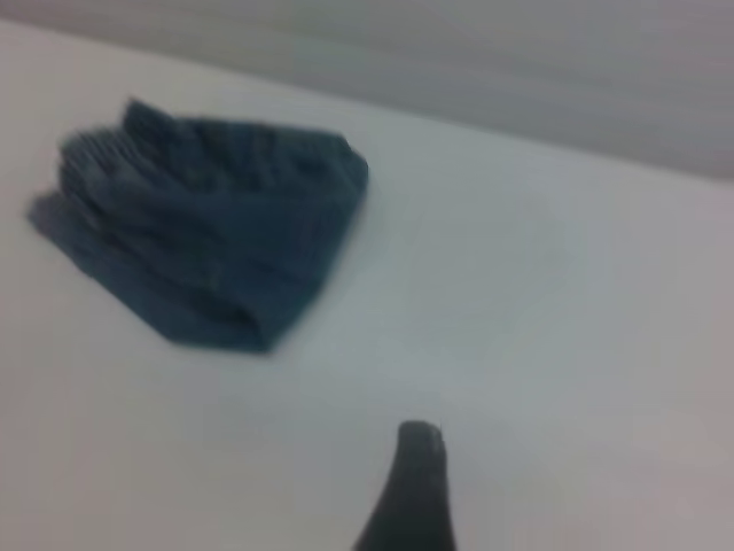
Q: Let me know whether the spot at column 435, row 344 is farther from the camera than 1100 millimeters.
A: nope
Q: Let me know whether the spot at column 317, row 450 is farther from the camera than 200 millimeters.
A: yep
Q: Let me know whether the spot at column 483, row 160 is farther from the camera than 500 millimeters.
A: yep
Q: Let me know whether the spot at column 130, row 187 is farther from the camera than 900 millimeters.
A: nope
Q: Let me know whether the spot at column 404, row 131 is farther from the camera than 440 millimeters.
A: yep
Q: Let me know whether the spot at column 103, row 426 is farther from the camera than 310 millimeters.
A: yep
